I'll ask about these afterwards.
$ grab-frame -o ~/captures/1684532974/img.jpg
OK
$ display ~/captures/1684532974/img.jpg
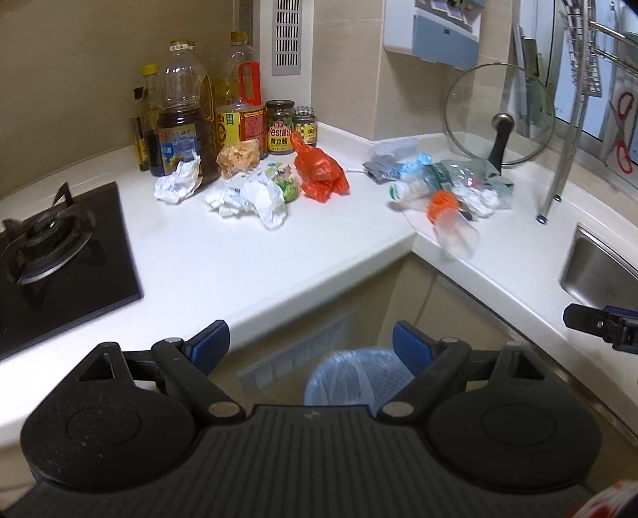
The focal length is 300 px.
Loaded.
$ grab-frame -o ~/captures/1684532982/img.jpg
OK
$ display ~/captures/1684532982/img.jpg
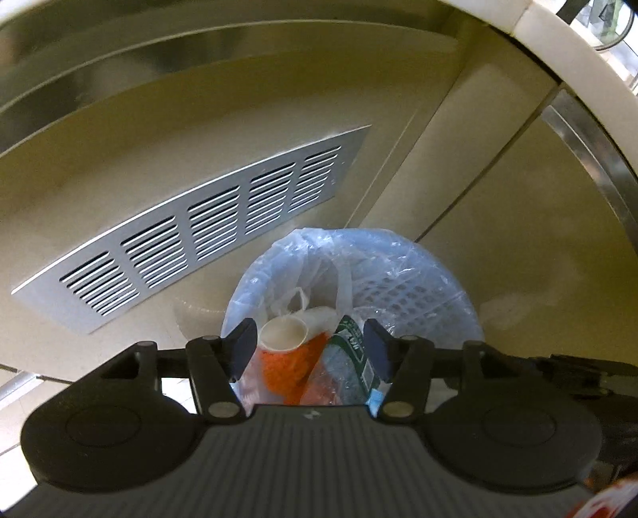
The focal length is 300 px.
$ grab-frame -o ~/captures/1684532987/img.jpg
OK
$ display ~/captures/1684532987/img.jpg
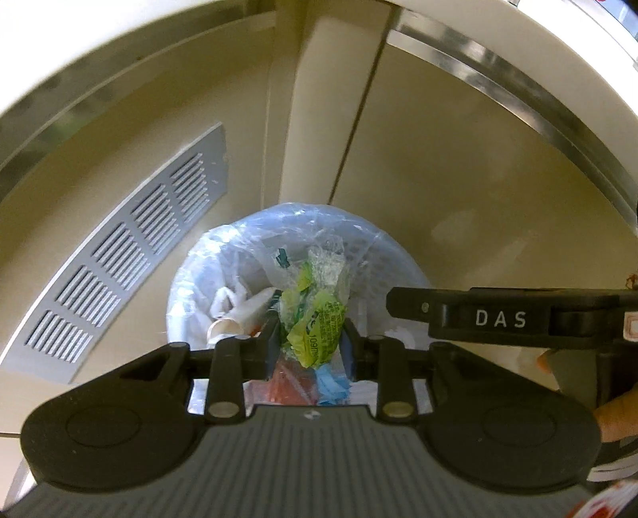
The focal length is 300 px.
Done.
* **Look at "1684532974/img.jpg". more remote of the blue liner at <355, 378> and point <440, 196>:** the blue liner at <355, 378>
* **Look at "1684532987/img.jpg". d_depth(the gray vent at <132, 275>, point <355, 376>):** 9.0 cm
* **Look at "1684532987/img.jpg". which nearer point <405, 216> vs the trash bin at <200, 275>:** the trash bin at <200, 275>
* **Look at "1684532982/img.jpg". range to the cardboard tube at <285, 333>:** 26.8 cm
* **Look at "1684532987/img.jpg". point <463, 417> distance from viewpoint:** 5.3 cm
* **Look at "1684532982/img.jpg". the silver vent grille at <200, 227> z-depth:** 15.8 cm
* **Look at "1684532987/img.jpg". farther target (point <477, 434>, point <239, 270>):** point <239, 270>
